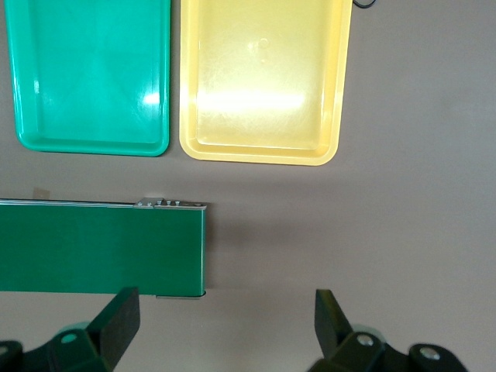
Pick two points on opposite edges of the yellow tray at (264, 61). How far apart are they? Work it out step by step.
Actual size ≈ 26.4 cm
Edge pixels: (181, 81), (344, 83)
Size in pixels = √((344 − 181)² + (83 − 81)²) = 163 px
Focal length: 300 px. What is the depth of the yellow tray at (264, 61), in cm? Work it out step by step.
Depth = focal length × actual size / size in pixels = 300 × 26.4 / 163 = 48.6 cm
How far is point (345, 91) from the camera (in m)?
0.51
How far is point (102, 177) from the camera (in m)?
0.54
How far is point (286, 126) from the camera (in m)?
0.52
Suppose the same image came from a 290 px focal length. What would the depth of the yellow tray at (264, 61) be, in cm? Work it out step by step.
Depth = focal length × actual size / size in pixels = 290 × 26.4 / 163 = 47.0 cm
